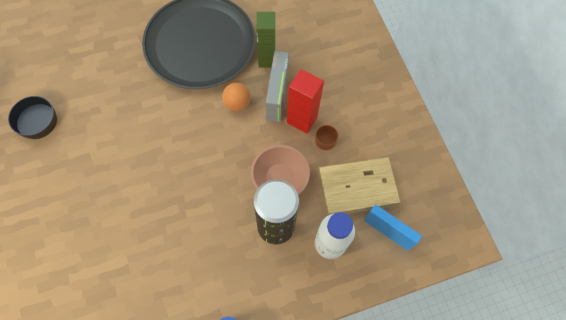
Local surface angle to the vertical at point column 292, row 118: 0 deg
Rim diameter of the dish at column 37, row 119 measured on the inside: 2.5 in
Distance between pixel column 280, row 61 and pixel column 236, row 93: 3.2 in
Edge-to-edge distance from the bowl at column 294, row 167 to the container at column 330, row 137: 1.3 in
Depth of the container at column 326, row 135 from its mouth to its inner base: 0.7 in
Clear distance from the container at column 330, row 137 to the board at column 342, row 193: 1.2 in
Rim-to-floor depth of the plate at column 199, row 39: 0.4 in
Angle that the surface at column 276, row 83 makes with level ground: 0 deg
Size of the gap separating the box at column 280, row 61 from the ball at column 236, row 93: 1.1 in
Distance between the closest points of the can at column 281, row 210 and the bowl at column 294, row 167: 0.2 in
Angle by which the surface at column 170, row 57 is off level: 0 deg
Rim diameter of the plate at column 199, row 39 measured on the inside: 6.9 in
